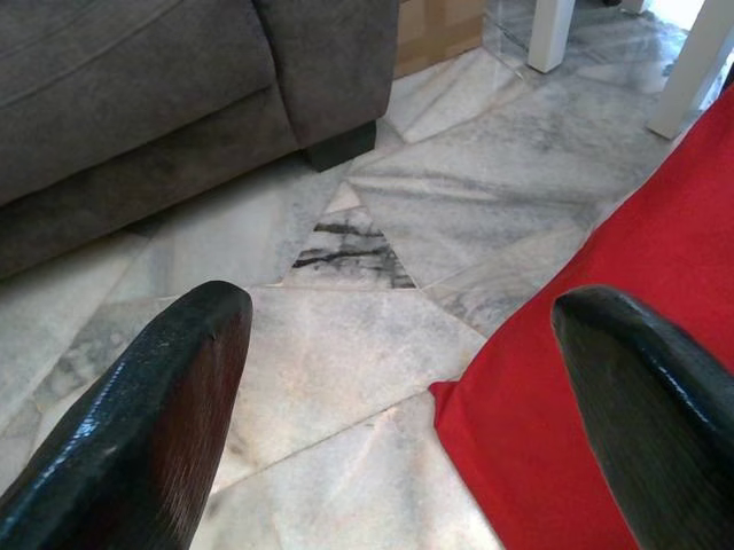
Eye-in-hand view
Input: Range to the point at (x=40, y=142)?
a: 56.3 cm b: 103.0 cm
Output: a: 56.3 cm
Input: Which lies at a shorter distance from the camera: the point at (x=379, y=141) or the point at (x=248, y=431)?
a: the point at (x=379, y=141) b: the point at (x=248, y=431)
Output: b: the point at (x=248, y=431)
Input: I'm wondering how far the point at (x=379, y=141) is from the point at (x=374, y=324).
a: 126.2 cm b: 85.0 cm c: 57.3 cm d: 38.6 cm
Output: d: 38.6 cm
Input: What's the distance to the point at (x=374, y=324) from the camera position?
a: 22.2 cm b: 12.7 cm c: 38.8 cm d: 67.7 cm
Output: d: 67.7 cm
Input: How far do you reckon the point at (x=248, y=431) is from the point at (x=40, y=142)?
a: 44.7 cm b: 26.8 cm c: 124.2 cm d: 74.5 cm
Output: a: 44.7 cm
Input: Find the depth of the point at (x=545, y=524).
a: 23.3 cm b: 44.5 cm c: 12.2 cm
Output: b: 44.5 cm
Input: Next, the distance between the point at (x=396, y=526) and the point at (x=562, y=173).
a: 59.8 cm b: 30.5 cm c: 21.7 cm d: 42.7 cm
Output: a: 59.8 cm
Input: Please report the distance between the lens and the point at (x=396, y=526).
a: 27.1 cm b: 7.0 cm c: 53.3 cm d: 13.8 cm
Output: c: 53.3 cm
